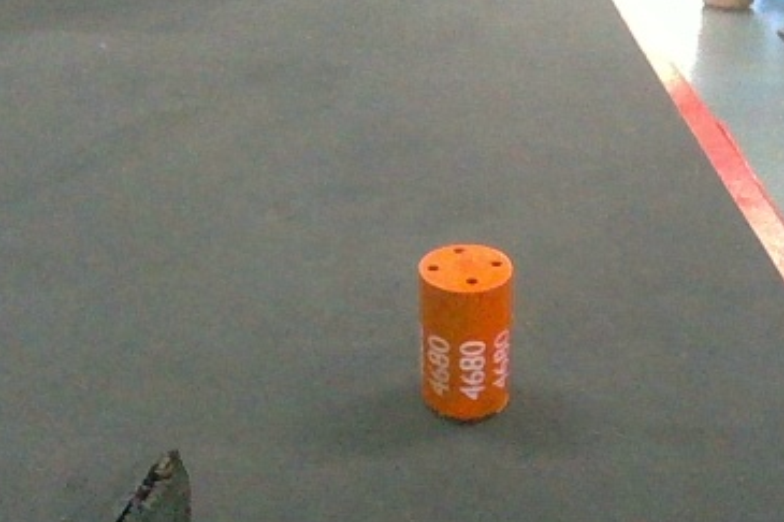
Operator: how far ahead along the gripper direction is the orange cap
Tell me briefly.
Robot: 26.5 centimetres in the pointing direction.
